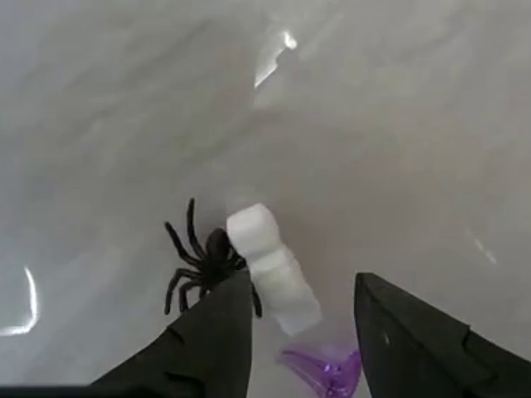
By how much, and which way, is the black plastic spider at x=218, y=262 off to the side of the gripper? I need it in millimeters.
22 left
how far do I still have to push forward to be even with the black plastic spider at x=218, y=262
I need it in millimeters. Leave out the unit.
12
